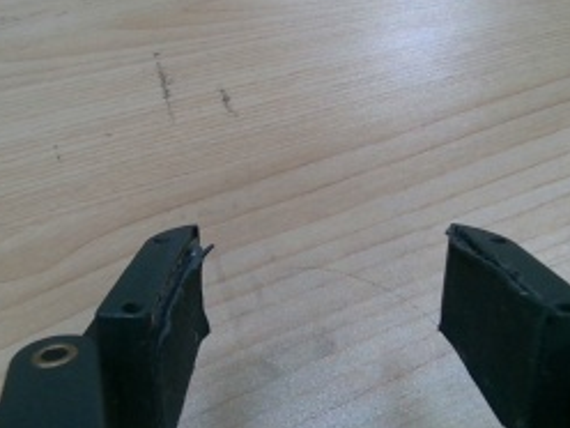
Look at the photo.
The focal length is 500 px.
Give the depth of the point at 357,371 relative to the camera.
12.8 cm
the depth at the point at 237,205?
16.0 cm
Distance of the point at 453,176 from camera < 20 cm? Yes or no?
yes
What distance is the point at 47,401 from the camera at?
5.7 cm
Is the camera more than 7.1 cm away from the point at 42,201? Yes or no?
yes
